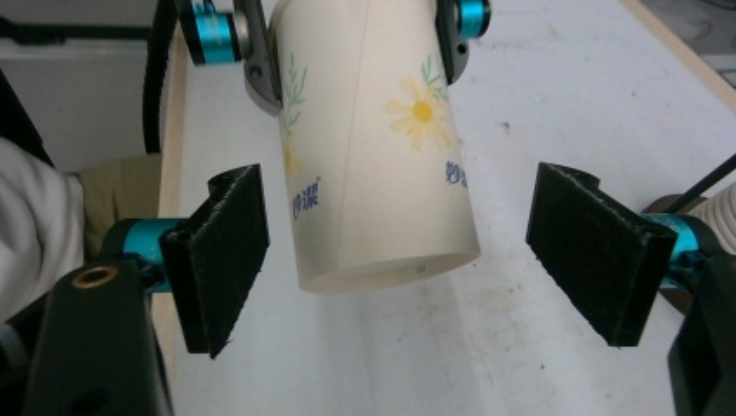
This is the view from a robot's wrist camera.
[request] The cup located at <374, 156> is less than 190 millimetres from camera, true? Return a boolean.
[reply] True
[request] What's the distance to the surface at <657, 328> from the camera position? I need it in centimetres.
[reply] Roughly 23 centimetres from the viewpoint.
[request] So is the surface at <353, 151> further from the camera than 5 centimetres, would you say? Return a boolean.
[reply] True
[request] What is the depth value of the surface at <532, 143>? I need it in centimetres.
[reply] Its depth is about 31 centimetres.
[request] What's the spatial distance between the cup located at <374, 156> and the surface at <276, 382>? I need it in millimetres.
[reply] Best guess: 148 millimetres.
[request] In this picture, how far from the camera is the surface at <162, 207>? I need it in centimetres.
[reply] Its depth is about 24 centimetres.
